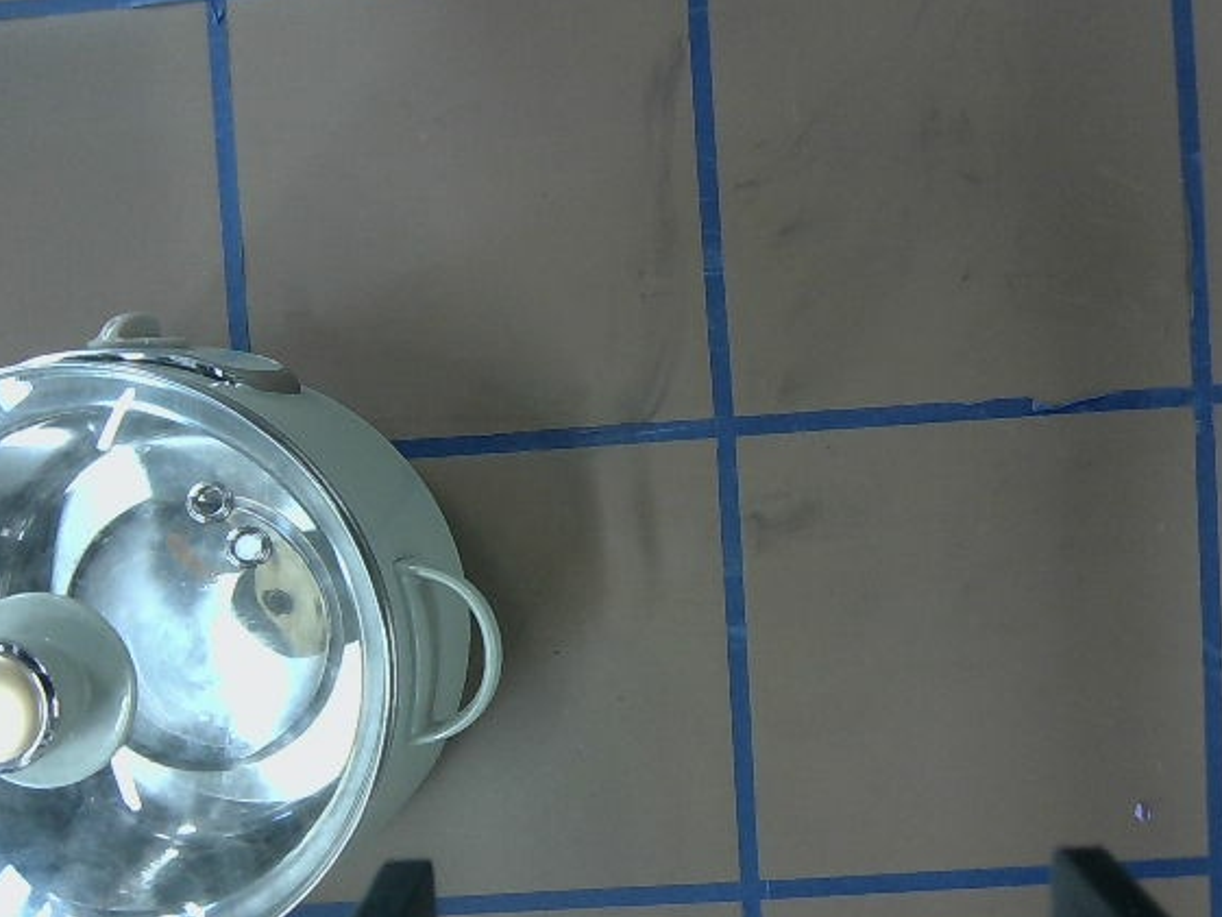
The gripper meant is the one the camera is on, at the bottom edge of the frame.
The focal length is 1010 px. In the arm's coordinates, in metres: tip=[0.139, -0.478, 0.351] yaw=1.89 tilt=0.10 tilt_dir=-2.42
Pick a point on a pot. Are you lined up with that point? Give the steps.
Pot: at (216, 600)
Where the gripper would land: (716, 617)
Gap right in the image ≈ -0.235 m
Gap up in the image ≈ 0.016 m
Image right, in the arm's axes = (cos(yaw), sin(yaw)) = (cos(1.89), sin(1.89)) = (-0.314, 0.949)
Image up, in the arm's axes = (-sin(yaw), cos(yaw)) = (-0.949, -0.314)
Move = gap right × image right + gap up × image up = -0.235 × (-0.314, 0.949) + 0.016 × (-0.949, -0.314) = (0.059, -0.228) m
Target = tip + move = (0.139, -0.478) + (0.059, -0.228) = (0.198, -0.706) m
Distance to move = √(0.059² + (-0.228)²) = 0.236 m
Lined up (within 0.02 m)? 0.236 ≥ 0.02, so no
